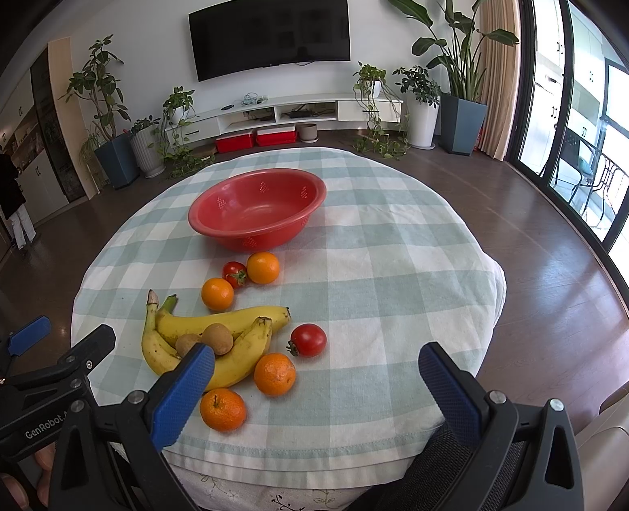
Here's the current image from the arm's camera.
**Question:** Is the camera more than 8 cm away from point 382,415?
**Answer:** yep

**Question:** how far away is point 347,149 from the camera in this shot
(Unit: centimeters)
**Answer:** 186.5

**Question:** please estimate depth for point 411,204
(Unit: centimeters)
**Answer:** 40.0

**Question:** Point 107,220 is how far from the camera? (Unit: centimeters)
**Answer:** 151.1

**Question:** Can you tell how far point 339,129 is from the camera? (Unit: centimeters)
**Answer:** 221.2

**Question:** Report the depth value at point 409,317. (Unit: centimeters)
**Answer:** 24.1

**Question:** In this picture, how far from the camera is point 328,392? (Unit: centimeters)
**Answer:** 19.1

